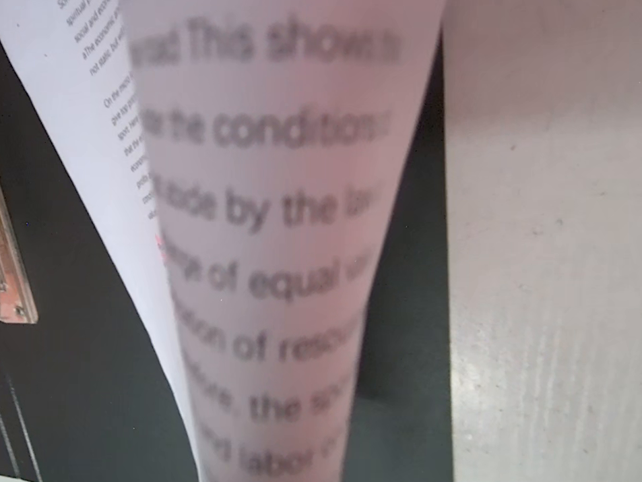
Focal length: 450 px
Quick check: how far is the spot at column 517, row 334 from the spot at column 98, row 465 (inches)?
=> 9.0 inches
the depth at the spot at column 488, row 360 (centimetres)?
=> 17.6 centimetres
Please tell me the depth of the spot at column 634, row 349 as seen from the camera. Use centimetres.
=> 16.5 centimetres
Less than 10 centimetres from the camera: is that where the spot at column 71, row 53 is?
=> no
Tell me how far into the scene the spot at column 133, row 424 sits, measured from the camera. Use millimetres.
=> 227 millimetres
